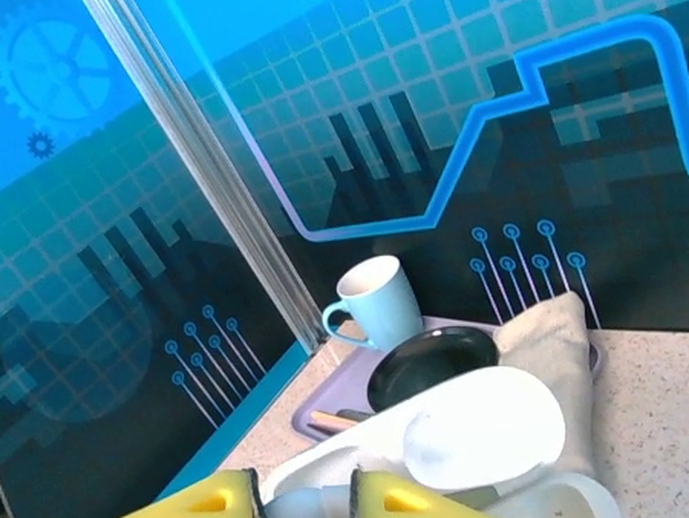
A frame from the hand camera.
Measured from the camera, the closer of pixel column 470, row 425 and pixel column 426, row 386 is pixel column 470, row 425.
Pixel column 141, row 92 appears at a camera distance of 76.9 cm.
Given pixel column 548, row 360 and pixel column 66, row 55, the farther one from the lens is pixel column 66, row 55.
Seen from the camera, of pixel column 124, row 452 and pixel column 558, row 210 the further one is pixel column 124, row 452.
